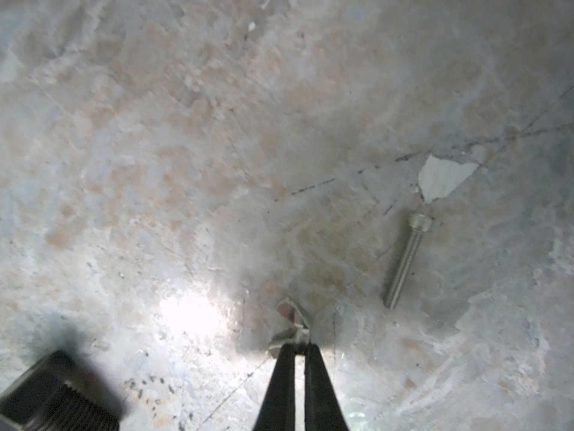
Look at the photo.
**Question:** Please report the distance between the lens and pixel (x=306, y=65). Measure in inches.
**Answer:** Maybe 3 in.

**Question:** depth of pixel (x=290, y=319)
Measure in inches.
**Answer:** It's about 4 in away.

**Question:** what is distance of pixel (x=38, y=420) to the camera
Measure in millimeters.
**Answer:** 87 mm.

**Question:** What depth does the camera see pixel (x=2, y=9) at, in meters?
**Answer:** Pixel (x=2, y=9) sits about 0.08 m away.

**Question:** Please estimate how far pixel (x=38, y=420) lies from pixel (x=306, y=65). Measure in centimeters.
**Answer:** It comes to 14 cm.

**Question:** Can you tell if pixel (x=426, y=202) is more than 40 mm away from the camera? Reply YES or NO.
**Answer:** YES

